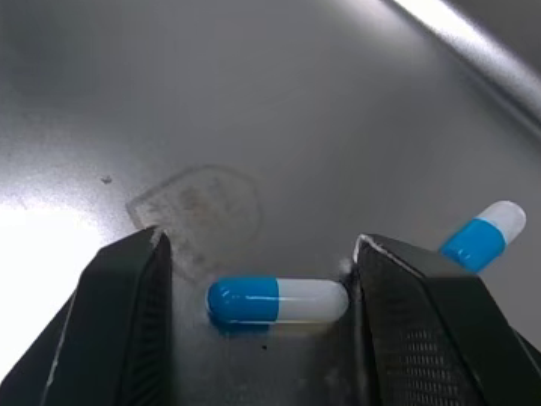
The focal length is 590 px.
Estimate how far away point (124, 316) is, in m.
0.07
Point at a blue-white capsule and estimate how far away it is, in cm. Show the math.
Position in the image: (253, 304)
Edges: (207, 304), (347, 304)
Size in pixels = 347 − 207 = 140 px
Actual size ≈ 2.4 cm
Distance = focal length × actual size / size in pixels = 590 × 2.4 / 140 = 10.1 cm
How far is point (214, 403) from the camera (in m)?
0.09
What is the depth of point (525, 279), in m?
0.11
